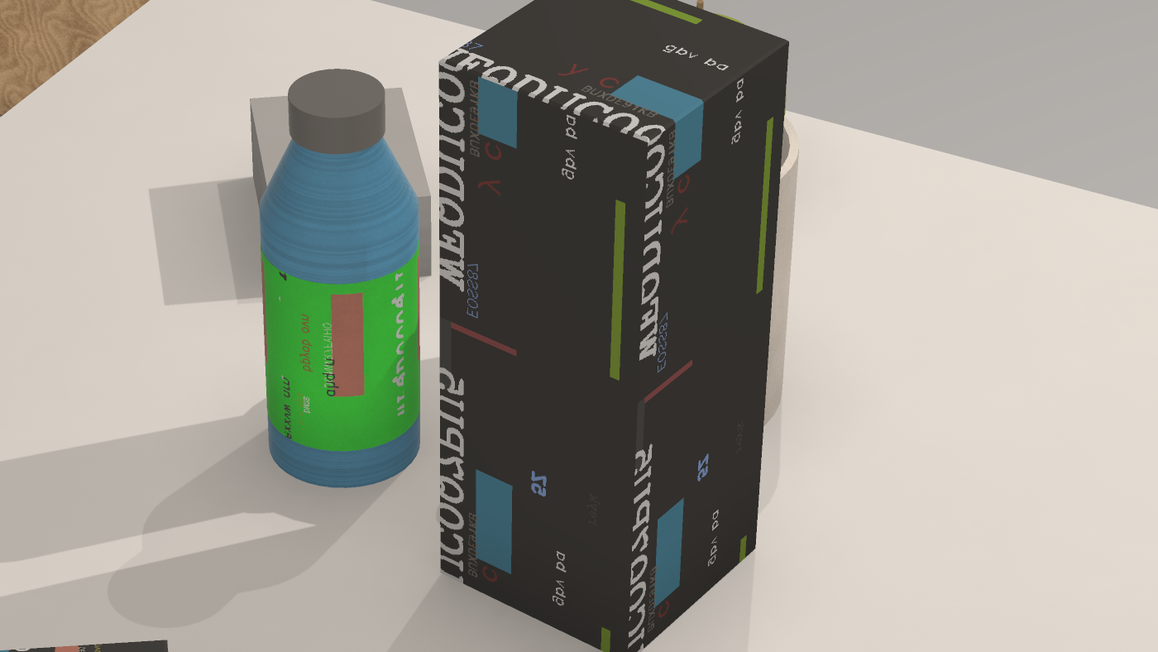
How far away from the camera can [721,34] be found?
939 mm

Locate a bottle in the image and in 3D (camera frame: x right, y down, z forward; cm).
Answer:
(341, 290), at (-7.4, -1.1, 102.1)

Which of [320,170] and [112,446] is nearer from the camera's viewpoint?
[320,170]

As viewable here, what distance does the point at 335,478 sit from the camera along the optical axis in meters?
1.063

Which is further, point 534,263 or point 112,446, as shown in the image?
point 112,446

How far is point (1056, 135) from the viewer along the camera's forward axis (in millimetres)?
2572

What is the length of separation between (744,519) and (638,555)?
2.52 inches

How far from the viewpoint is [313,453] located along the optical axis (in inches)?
41.70

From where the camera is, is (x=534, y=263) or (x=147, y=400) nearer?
(x=534, y=263)

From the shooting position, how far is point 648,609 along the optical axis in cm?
99.3

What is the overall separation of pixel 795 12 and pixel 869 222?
1.540 meters

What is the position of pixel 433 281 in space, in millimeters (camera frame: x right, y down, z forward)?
(-52, -16, 1166)

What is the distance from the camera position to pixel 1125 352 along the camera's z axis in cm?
113.9

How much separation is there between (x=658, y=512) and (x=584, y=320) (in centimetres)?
7.3

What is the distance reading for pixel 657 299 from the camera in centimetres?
92.7

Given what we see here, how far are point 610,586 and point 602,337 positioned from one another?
8.9 cm

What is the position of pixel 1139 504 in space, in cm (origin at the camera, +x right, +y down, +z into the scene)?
(18.3, 5.8, 106.7)

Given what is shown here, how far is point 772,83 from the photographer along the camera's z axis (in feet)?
3.080
